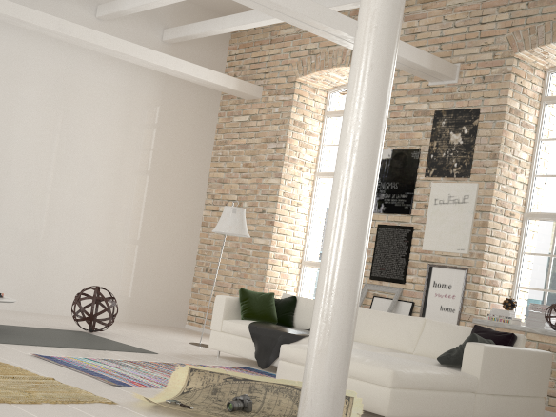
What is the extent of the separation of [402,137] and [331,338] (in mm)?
6270

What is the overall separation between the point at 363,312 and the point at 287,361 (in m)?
2.10

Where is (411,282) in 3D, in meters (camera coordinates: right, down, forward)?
(1.52, 0.86, 10.16)

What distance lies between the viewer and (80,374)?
20.2ft

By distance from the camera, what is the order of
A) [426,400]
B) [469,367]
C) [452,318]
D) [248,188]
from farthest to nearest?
[248,188], [452,318], [469,367], [426,400]

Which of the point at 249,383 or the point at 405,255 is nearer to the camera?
the point at 249,383

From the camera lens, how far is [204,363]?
8376mm

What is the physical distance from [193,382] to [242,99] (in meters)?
7.27

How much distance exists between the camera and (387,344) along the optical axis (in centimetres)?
851

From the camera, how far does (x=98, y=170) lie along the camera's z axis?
1162cm

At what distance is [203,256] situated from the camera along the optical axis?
12813 millimetres

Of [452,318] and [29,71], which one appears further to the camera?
[29,71]

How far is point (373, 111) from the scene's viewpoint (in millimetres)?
4743

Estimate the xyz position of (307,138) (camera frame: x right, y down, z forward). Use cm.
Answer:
(40, -98, 1227)

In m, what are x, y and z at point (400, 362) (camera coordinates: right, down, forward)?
(0.92, 1.18, 6.63)

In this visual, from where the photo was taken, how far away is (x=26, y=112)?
10799 millimetres

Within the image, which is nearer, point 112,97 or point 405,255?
point 405,255

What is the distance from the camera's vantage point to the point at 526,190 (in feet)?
33.0

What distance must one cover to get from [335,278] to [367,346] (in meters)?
3.58

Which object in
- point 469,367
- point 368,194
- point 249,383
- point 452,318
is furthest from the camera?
point 452,318

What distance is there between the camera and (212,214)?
42.0 feet

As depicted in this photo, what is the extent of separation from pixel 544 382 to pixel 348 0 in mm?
4642

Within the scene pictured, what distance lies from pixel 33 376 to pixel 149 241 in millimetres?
6671
